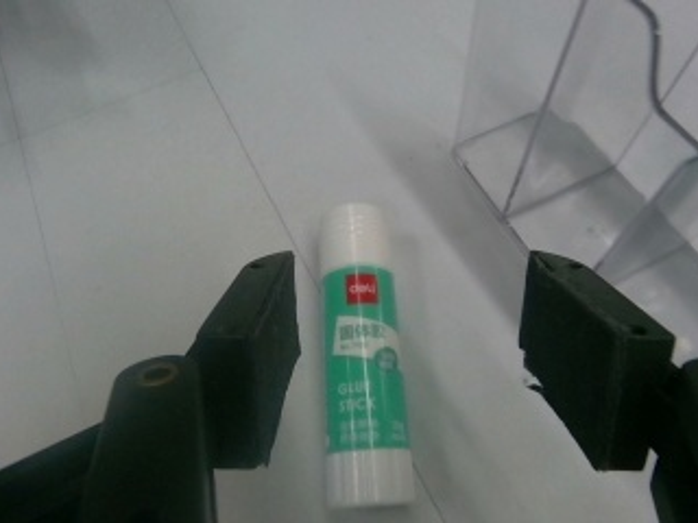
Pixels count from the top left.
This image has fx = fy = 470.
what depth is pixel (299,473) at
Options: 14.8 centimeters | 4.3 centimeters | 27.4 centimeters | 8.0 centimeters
14.8 centimeters
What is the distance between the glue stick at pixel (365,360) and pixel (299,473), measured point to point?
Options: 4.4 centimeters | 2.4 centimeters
4.4 centimeters
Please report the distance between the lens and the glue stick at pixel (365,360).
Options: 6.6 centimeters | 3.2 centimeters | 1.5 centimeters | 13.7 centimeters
13.7 centimeters
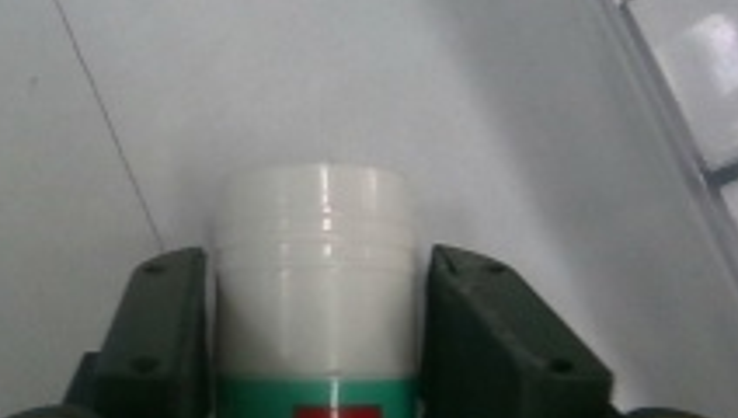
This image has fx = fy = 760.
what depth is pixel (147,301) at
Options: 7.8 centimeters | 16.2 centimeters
7.8 centimeters
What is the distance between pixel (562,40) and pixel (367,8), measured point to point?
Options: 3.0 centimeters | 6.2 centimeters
3.0 centimeters
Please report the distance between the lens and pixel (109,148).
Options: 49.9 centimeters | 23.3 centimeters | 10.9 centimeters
10.9 centimeters
